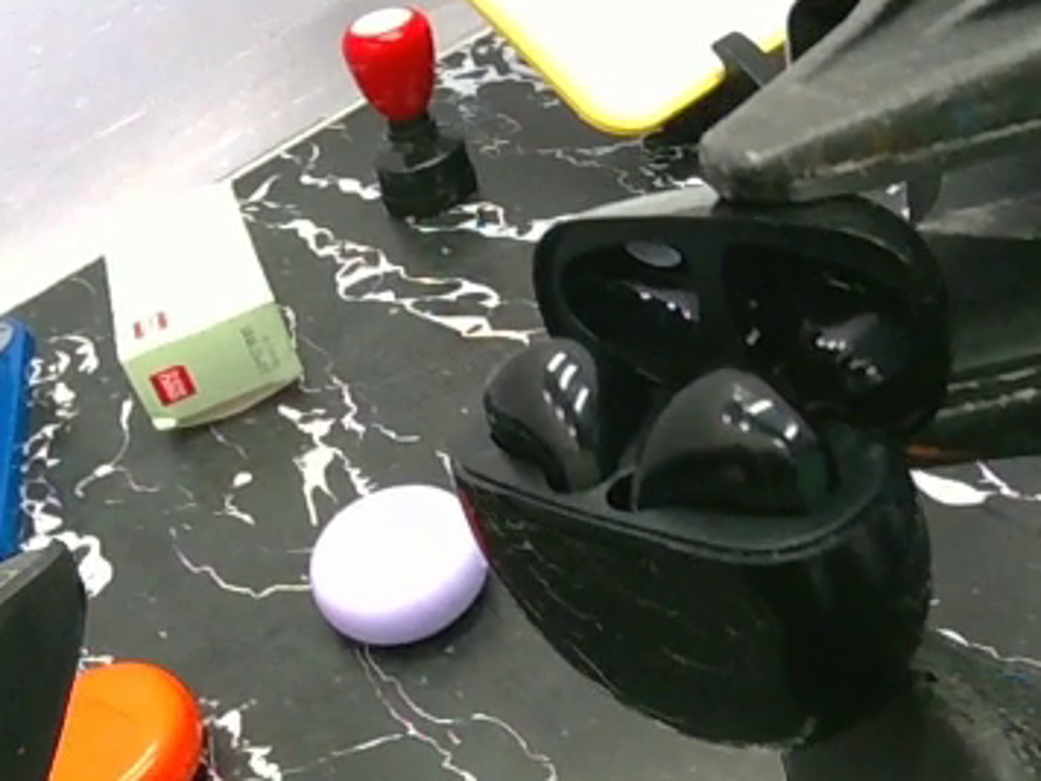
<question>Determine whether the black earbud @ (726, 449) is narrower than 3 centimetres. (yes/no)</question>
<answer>yes</answer>
